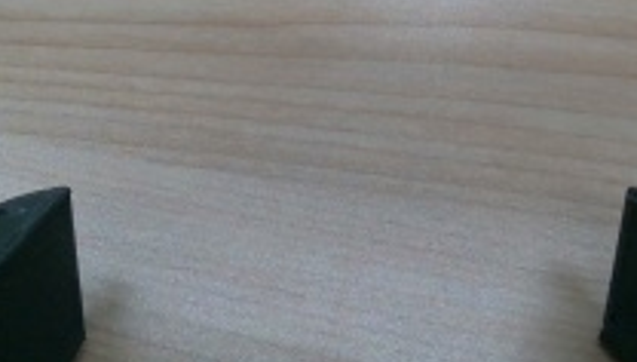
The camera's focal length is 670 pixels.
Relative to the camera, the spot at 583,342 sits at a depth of 10.6 centimeters.
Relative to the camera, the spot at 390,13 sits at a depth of 13.6 centimeters.
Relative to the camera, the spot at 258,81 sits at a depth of 12.7 centimeters.
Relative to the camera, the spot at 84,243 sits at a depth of 11.1 centimeters.
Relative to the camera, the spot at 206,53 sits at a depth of 13.0 centimeters.
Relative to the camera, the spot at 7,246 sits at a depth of 7.1 centimeters.
